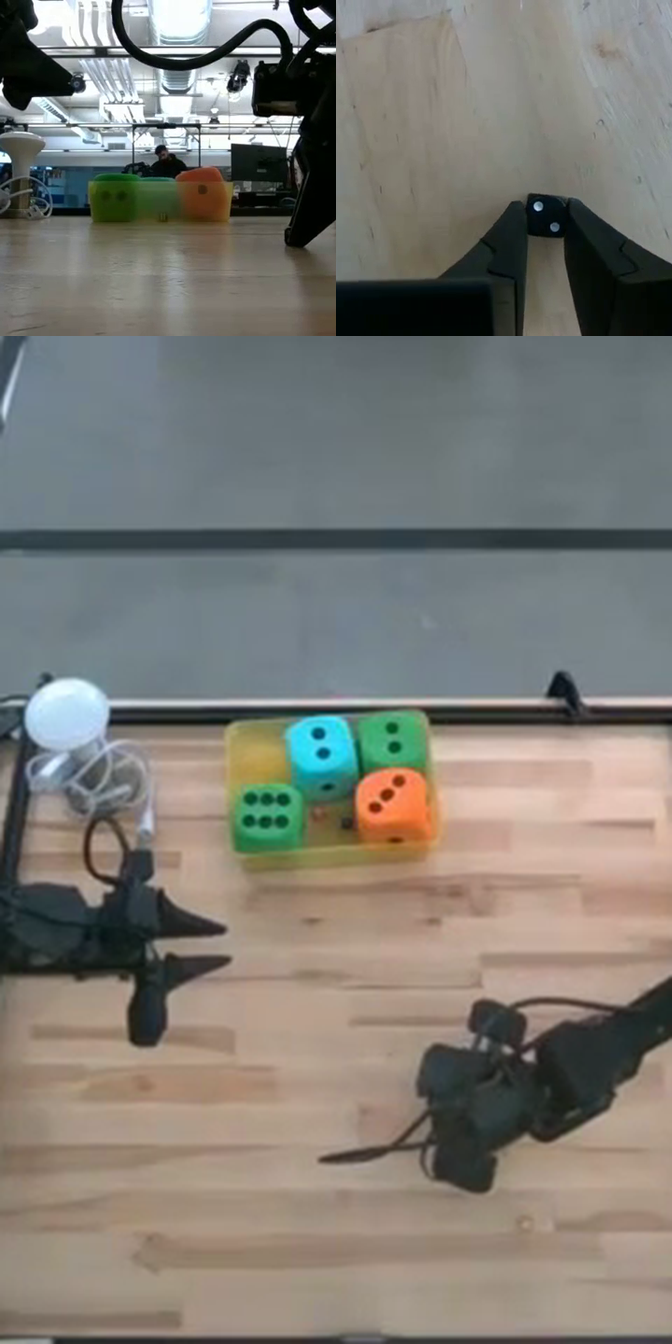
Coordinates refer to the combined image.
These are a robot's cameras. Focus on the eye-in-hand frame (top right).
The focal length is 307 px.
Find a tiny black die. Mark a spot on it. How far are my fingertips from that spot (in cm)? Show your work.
Where the fingertips would meet: pixel (552, 220), depth ≈ 10.9 cm
Tiny black die: pixel (546, 217), depth ≈ 10.1 cm
Forward = object depth - fingertip depth = 10.1 - 10.9 = -0.8 cm
Right of the fingertips ≈ -0.3 cm
Down from the fingertips ≈ -0.2 cm
Distance = √(forward² + right² + down²) = √((-0.8)² + (-0.3)² + (-0.2)²) = 0.9 cm
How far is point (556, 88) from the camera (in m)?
0.114
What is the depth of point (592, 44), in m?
0.117
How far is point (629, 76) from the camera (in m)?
0.116
